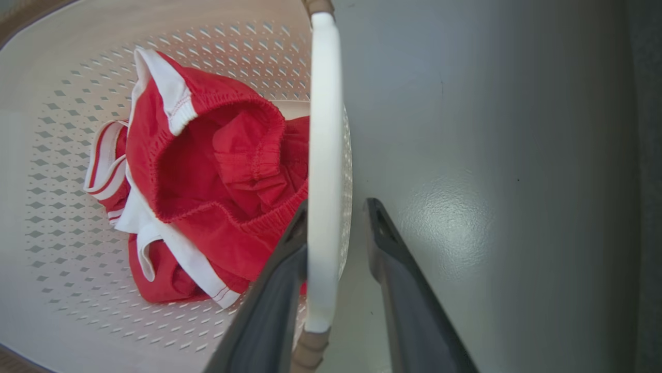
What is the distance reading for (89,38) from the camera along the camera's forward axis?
6.28 inches

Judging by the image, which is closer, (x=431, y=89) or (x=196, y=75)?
(x=196, y=75)

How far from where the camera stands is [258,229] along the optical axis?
0.18m

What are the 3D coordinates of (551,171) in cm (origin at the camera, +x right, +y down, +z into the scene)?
(18.2, -1.2, 20.4)

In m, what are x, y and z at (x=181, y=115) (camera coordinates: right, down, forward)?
(-0.094, -0.044, 0.157)

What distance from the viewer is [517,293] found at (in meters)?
0.21

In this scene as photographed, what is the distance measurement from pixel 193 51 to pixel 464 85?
22.6 centimetres

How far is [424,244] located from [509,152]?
109 millimetres

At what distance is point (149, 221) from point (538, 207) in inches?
12.92

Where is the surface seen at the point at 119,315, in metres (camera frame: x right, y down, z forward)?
(-0.160, 0.098, 0.186)

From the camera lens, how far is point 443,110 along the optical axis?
0.764 ft

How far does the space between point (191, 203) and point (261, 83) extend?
0.11 metres

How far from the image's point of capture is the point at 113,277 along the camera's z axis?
235mm

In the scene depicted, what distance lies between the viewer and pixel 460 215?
0.23 metres

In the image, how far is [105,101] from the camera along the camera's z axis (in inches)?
9.03

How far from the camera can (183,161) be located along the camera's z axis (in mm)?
186

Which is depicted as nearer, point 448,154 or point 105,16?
point 105,16

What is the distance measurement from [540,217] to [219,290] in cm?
27.1

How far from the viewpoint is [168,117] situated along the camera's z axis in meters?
0.16

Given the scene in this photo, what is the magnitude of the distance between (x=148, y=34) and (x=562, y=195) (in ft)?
1.08
